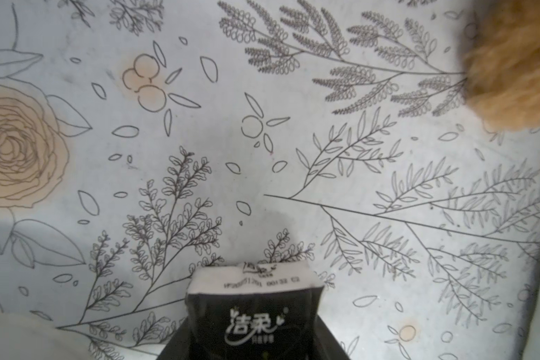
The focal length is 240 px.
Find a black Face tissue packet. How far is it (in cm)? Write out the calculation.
Pixel: (251, 304)
Edge pixels: (191, 330), (312, 330)
Apparent size = 312 - 191 = 121 px
Actual size ≈ 3.9 cm
Depth = focal length · actual size / apparent size = 240 · 3.9 / 121 = 7.7 cm
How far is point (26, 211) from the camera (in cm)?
8.5
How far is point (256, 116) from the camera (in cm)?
9.0
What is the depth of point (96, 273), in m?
0.091
